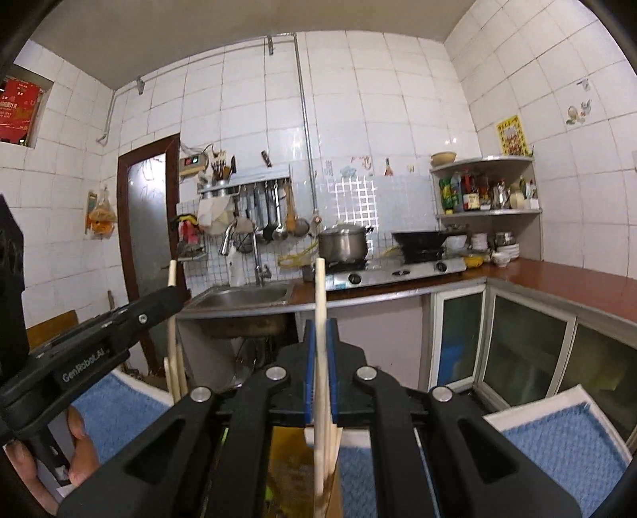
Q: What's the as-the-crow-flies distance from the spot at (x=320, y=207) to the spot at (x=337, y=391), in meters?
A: It's about 1.472 m.
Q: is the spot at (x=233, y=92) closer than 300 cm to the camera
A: yes
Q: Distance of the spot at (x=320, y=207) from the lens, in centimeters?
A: 149.1 cm from the camera.
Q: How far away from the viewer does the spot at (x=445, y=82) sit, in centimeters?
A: 142.4 cm.
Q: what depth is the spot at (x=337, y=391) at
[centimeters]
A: Somewhere near 6.8 cm.
